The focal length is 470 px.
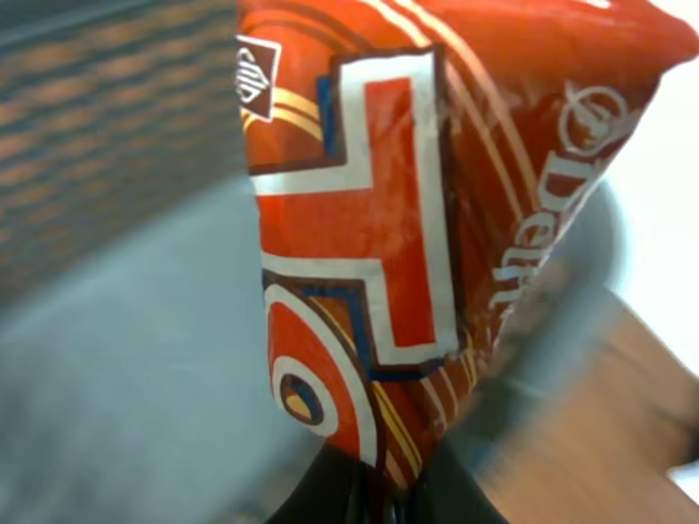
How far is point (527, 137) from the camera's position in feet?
0.205

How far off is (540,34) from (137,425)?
1.288 ft

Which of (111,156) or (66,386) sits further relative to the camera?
(66,386)

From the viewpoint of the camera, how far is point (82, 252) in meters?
0.379

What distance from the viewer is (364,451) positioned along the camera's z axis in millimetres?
72

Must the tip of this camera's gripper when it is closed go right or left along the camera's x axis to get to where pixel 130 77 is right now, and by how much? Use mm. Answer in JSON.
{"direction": "left", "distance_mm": 131}

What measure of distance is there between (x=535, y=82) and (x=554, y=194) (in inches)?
0.62

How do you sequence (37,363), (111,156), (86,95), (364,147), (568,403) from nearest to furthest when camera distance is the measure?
1. (364,147)
2. (86,95)
3. (111,156)
4. (37,363)
5. (568,403)

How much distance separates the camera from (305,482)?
6.4 centimetres

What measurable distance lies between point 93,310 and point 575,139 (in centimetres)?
40.5

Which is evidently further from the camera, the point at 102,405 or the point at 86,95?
the point at 102,405

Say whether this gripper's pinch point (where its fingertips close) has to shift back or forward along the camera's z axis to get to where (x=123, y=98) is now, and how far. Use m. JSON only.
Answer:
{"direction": "forward", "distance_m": 0.193}

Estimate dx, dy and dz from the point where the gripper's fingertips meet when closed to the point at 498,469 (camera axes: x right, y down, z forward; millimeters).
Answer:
(148, 180, 380)

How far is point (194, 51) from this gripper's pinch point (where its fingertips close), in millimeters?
281

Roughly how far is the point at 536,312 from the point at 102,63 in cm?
50.3

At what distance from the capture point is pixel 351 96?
6.5 centimetres

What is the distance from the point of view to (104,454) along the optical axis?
357 mm

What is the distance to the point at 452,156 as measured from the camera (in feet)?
0.207

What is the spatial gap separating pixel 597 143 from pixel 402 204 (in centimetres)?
2.9

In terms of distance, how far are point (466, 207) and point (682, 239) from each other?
1.900ft

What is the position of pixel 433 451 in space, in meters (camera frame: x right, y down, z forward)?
(0.013, 0.029, 0.072)

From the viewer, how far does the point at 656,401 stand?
572 mm

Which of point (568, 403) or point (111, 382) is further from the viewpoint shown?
point (568, 403)

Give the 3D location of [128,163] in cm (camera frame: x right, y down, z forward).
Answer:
(-15.2, -6.8, 33.8)

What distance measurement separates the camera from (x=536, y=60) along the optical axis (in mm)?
61

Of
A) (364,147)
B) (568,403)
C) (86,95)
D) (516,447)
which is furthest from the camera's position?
(568,403)

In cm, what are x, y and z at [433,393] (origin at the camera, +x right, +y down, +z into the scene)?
(1.3, 2.0, 7.0)
